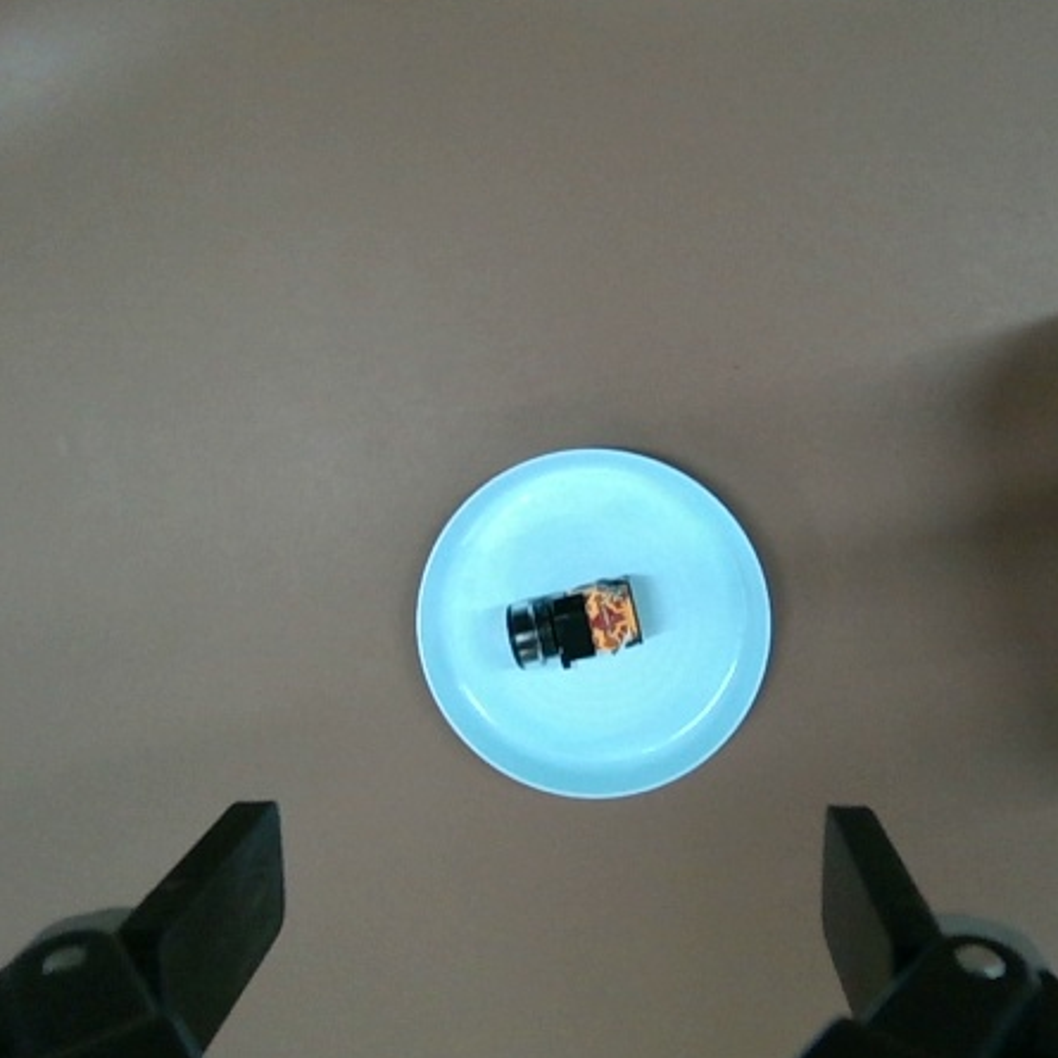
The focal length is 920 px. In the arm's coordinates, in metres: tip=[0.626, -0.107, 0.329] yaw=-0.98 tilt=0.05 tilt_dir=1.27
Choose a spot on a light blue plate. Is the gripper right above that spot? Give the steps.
Light blue plate: at (621, 723)
Where the gripper would land: (610, 598)
Gap right in the image: about 0.005 m
Gap up in the image: about -0.072 m
Image right, in the arm's axes = (cos(yaw), sin(yaw)) = (cos(-0.98), sin(-0.98)) = (0.557, -0.830)
Image up, in the arm's axes = (-sin(yaw), cos(yaw)) = (0.830, 0.557)
Move = gap right * image right + gap up * image up = 0.005 * (0.557, -0.830) + (-0.072) * (0.830, 0.557) = (-0.057, -0.044) m
New position = tip + move = (0.626, -0.107) + (-0.057, -0.044) = (0.569, -0.151) m
Length of the move = sqrt((-0.057)^2 + (-0.044)^2) = 0.072 m
Lined up (within 0.02 m)? 0.072 >= 0.02, so no
